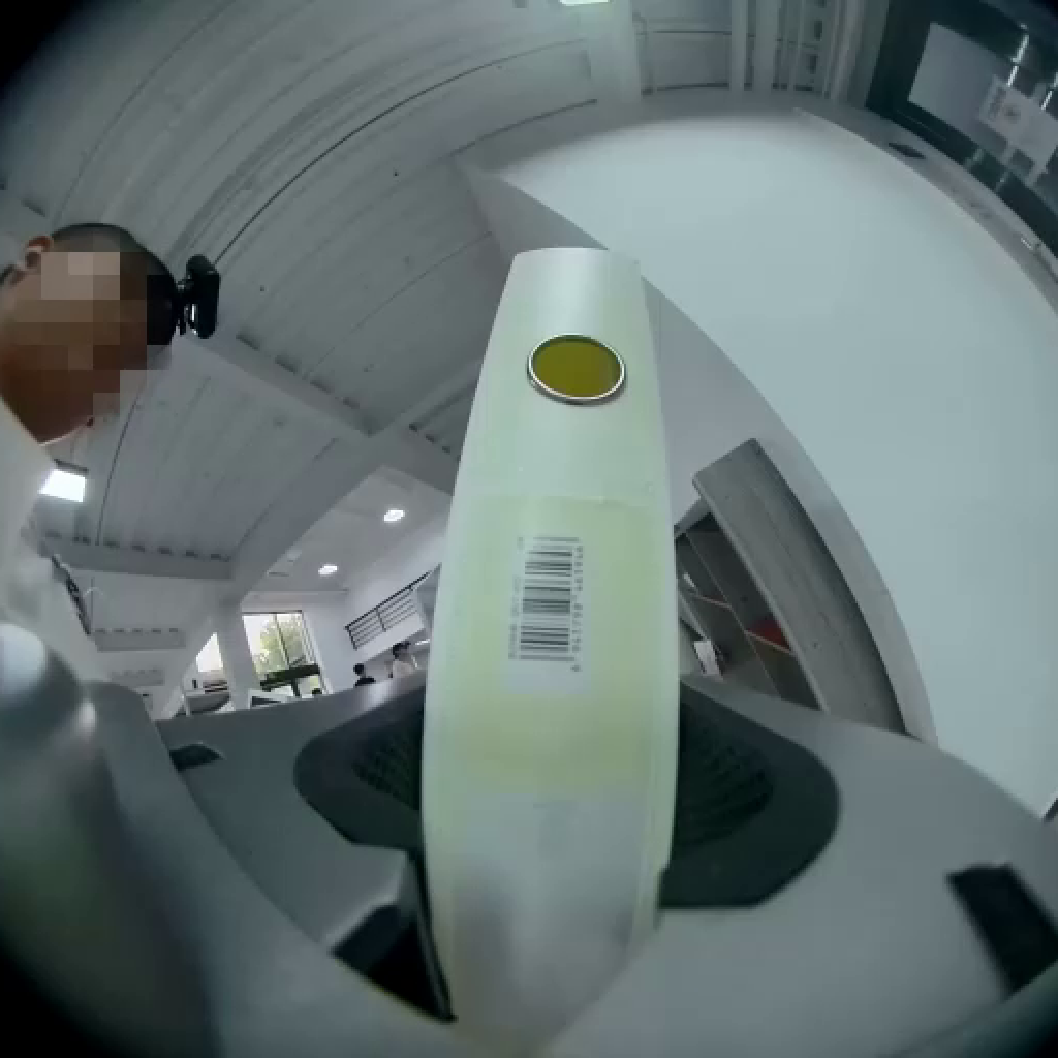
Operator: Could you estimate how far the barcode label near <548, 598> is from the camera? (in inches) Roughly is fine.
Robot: Close to 3in.
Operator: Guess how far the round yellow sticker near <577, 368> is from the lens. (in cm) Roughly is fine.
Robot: I'd say 10cm.
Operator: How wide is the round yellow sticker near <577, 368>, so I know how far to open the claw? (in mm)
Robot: The round yellow sticker near <577, 368>: about 33mm.
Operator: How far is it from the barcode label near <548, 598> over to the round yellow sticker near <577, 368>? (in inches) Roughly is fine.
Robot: Looks like 3in.
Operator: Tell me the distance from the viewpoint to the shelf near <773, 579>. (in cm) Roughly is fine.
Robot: Looks like 44cm.
